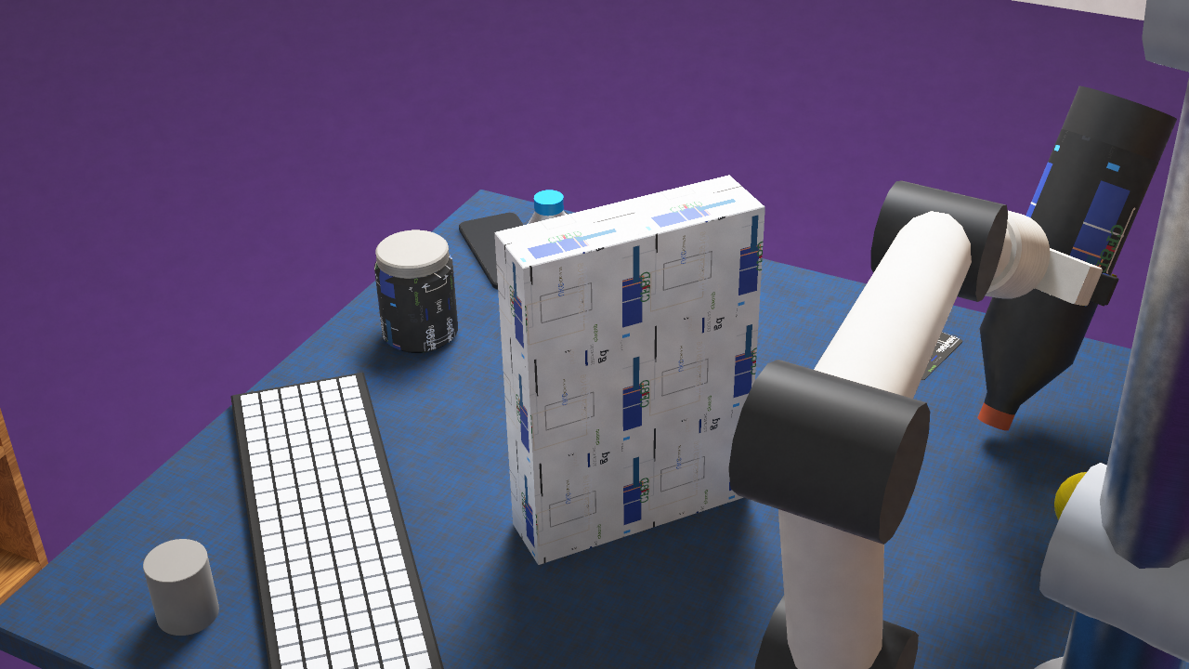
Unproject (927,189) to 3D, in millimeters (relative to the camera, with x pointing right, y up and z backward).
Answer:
(255, 111, -1128)

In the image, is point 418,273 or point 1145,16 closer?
point 1145,16

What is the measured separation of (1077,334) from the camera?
131.1 centimetres

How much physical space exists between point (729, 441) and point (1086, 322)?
1.116ft

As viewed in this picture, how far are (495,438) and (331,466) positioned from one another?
6.17 inches

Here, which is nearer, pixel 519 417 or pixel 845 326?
pixel 845 326

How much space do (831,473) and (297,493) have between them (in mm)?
688

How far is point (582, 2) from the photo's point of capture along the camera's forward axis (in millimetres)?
4412

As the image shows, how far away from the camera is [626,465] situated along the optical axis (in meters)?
1.233

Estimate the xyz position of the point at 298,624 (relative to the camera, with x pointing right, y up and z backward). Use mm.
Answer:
(-236, -232, -1179)

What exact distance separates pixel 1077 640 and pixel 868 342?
0.312 meters

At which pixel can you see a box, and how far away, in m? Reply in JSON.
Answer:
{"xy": [627, 360], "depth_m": 1.172}

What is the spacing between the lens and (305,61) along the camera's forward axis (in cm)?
409.3

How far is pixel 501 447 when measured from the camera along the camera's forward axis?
4.531 feet

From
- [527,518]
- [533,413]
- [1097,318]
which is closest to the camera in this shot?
[533,413]

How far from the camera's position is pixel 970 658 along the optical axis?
1.158 metres

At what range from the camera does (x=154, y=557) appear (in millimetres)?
1179

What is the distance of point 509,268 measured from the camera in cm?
111.1

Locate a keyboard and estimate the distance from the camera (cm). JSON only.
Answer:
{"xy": [329, 531], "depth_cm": 126.8}
